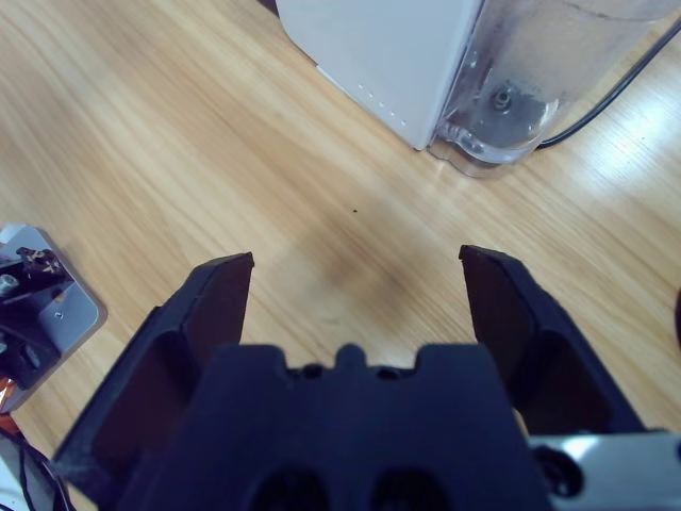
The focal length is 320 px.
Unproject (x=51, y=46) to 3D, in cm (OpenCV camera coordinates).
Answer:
(-30.1, -22.7, 30.2)

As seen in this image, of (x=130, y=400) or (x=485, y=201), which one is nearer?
(x=130, y=400)

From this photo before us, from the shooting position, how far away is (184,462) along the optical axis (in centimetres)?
4.3

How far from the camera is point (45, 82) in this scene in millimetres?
293

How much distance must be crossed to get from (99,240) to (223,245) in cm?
10.5

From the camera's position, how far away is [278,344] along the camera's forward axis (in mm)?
240

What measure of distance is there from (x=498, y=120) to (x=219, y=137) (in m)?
0.222

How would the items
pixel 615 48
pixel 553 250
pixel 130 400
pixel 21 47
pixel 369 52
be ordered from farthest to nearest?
pixel 21 47
pixel 553 250
pixel 369 52
pixel 615 48
pixel 130 400

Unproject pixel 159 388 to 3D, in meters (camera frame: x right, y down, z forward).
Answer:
(-0.042, 0.026, 0.070)

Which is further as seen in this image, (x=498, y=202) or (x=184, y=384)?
(x=498, y=202)

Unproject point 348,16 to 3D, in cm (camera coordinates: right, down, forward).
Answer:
(0.0, -16.9, 20.9)

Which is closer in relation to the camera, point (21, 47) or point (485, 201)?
point (485, 201)

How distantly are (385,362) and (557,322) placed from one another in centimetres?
17.2

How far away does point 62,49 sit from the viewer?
0.300 m

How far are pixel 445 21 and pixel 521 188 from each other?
149 mm

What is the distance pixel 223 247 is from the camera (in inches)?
10.07

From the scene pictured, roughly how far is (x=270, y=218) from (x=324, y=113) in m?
0.107

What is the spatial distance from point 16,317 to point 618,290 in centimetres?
45.2

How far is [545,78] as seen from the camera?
16.1 centimetres

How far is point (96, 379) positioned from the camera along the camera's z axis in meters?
0.237

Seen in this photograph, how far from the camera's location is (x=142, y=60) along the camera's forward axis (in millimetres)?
294

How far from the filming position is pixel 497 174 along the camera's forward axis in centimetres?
25.5

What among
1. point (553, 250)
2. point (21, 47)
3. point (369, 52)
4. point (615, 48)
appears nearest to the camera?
point (615, 48)
